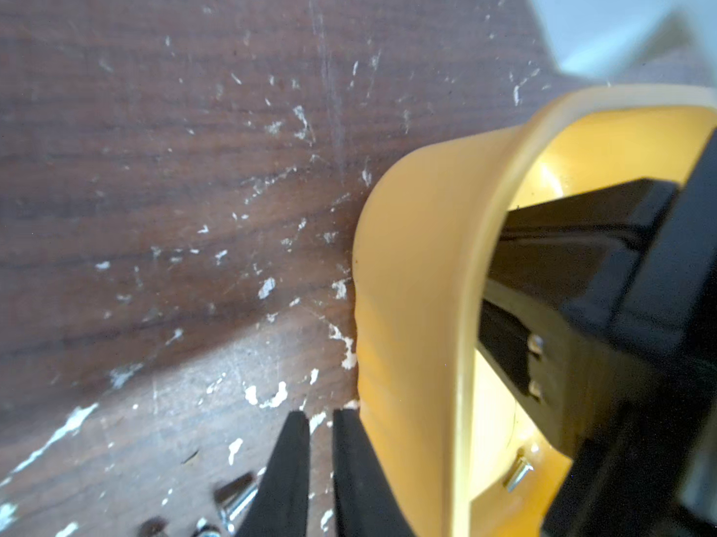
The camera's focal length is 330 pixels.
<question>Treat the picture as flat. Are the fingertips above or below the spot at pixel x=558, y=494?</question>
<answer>In the picture, the fingertips are above the spot at pixel x=558, y=494.</answer>
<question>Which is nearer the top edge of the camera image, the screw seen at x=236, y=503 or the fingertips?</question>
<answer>The fingertips are nearer the top of the camera image than the screw seen at x=236, y=503.</answer>
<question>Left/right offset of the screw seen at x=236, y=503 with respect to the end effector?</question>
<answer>1.2 in to the left, roughly.</answer>
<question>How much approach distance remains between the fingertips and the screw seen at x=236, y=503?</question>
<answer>0.3 in along the approach axis.</answer>
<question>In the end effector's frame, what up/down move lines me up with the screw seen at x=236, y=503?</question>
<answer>The gripper should go 2.2 in down.</answer>
